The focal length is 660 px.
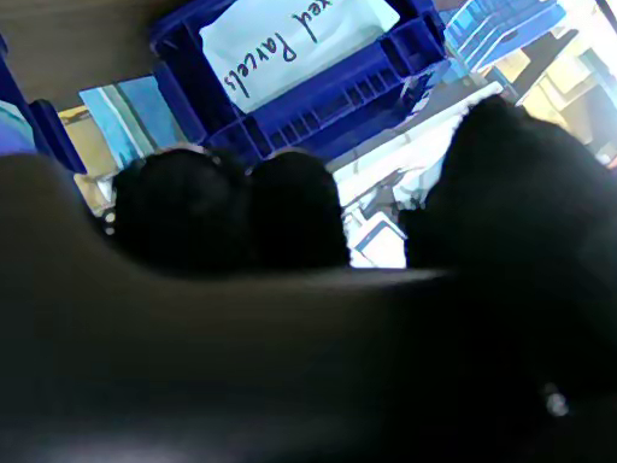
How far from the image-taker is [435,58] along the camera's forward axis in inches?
19.55

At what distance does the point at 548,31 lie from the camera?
1119 mm

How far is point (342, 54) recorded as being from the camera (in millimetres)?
485

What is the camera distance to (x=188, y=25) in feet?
1.569

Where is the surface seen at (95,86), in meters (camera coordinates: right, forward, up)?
(-0.184, 0.552, 0.126)

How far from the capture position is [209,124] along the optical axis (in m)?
0.493

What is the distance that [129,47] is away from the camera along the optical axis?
0.520m

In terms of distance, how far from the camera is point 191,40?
1.578ft

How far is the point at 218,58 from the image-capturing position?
48.9cm

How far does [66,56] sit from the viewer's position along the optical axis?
18.69 inches
